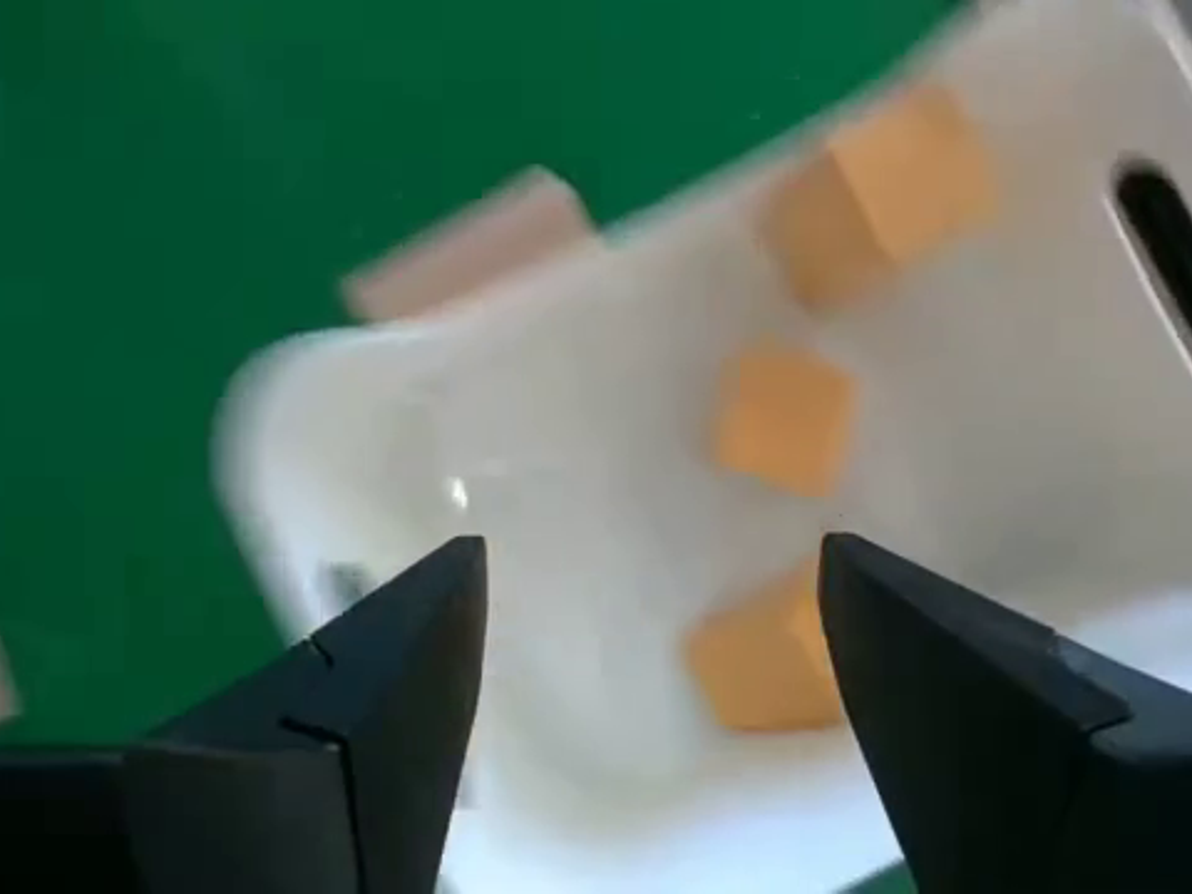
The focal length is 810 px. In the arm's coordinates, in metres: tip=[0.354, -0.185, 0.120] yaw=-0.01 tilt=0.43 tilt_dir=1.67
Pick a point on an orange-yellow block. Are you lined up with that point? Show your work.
Orange-yellow block: at (885, 197)
Where the gripper would land: (655, 534)
Error right in the image: about 0.047 m
Error up in the image: about 0.074 m
Image right, in the arm's axes = (cos(yaw), sin(yaw)) = (cos(-0.01), sin(-0.01)) = (1.000, -0.010)
Image up, in the arm's axes = (-sin(yaw), cos(yaw)) = (0.010, 1.000)
Move = error right * image right + error up * image up = 0.047 * (1.000, -0.010) + 0.074 * (0.010, 1.000) = (0.048, 0.074) m
Target = tip + move = (0.354, -0.185) + (0.048, 0.074) = (0.402, -0.111) m
Length of the move = sqrt(0.048^2 + 0.074^2) = 0.088 m
Lined up (within 0.02 m)? 0.088 >= 0.02, so no
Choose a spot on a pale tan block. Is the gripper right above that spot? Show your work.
Pale tan block: at (527, 222)
Where the gripper would land: (655, 534)
Error right in the image: about -0.036 m
Error up in the image: about 0.088 m
Image right, in the arm's axes = (cos(yaw), sin(yaw)) = (cos(-0.01), sin(-0.01)) = (1.000, -0.010)
Image up, in the arm's axes = (-sin(yaw), cos(yaw)) = (0.010, 1.000)
Move = error right * image right + error up * image up = -0.036 * (1.000, -0.010) + 0.088 * (0.010, 1.000) = (-0.035, 0.088) m
Target = tip + move = (0.354, -0.185) + (-0.035, 0.088) = (0.319, -0.097) m
Length of the move = sqrt((-0.035)^2 + 0.088^2) = 0.095 m
Lined up (within 0.02 m)? 0.095 >= 0.02, so no
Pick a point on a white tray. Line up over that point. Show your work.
White tray: at (1165, 512)
Where the gripper would land: (655, 534)
Error right in the image: about 0.131 m
Error up in the image: about 0.008 m
Image right, in the arm's axes = (cos(yaw), sin(yaw)) = (cos(-0.01), sin(-0.01)) = (1.000, -0.010)
Image up, in the arm's axes = (-sin(yaw), cos(yaw)) = (0.010, 1.000)
Move = error right * image right + error up * image up = 0.131 * (1.000, -0.010) + 0.008 * (0.010, 1.000) = (0.131, 0.007) m
Target = tip + move = (0.354, -0.185) + (0.131, 0.007) = (0.485, -0.178) m
Length of the move = sqrt(0.131^2 + 0.007^2) = 0.131 m
Lined up to begin with (within 0.02 m)? 0.131 >= 0.02, so no
